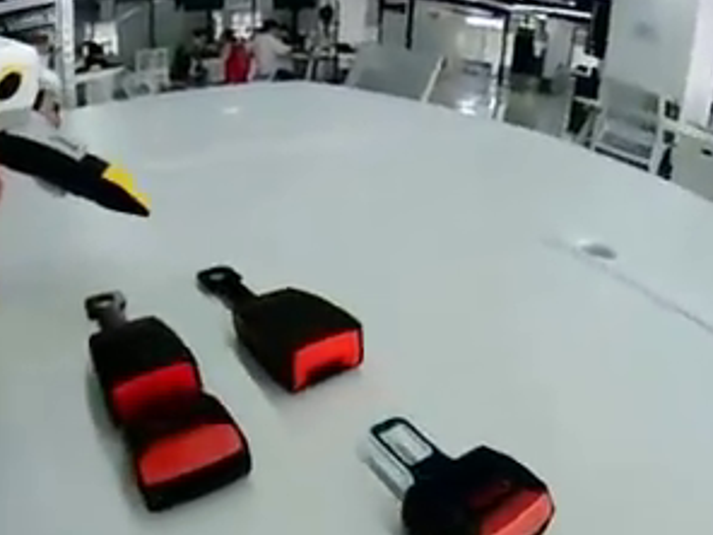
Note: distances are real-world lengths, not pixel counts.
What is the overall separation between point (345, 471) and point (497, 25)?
22.419ft

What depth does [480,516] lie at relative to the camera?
0.576 feet

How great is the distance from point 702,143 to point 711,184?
1.000ft

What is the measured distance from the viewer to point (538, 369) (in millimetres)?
322

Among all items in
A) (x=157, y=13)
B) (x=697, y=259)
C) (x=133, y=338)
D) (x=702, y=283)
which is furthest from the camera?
(x=157, y=13)

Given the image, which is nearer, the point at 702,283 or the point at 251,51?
the point at 702,283

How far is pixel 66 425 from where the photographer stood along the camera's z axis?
240mm

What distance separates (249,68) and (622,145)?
3816mm

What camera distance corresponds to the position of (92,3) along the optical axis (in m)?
5.636

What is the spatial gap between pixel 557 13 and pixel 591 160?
6000mm

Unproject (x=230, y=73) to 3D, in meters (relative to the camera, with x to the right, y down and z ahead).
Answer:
(-1.345, -2.203, 5.284)

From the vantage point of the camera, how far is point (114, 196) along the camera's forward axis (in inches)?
12.19

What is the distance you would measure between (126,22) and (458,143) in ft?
22.199

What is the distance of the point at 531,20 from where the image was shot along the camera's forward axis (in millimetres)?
5657

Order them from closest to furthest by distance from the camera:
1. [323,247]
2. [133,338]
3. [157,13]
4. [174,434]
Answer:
[174,434] → [133,338] → [323,247] → [157,13]

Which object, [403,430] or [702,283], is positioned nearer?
[403,430]

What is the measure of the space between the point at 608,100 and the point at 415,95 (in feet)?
10.649

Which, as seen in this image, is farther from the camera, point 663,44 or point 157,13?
point 157,13

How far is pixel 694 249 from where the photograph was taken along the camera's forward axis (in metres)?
0.649

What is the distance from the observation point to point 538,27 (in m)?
5.575

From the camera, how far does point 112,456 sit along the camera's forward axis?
0.223 metres

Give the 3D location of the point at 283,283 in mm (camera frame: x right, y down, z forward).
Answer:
(-58, 12, 401)

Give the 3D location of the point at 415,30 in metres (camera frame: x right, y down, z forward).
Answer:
(0.748, -3.096, 6.072)
